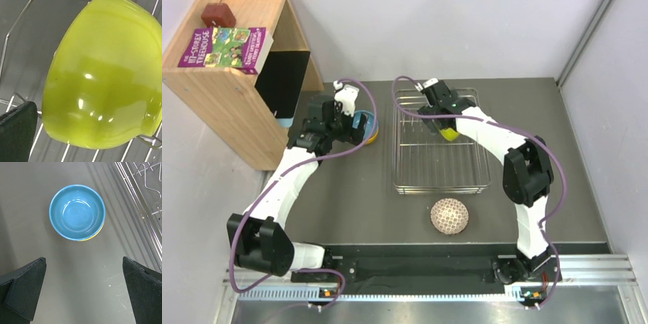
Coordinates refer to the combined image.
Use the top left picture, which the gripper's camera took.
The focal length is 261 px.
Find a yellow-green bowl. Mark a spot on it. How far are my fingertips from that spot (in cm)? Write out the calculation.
Where the fingertips would meet: pixel (111, 106), depth ≈ 14.9 cm
Yellow-green bowl: pixel (107, 72), depth ≈ 14.6 cm
Ahead = object depth - fingertip depth = 14.6 - 14.9 = -0.3 cm
Right of the fingertips ≈ -0.2 cm
Down from the fingertips ≈ -1.9 cm
Total distance = √(ahead² + right² + down²) = √((-0.3)² + (-0.2)² + (-1.9)²) = 1.9 cm
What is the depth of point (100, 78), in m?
0.145
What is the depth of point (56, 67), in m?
0.144
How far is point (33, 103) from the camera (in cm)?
14.3
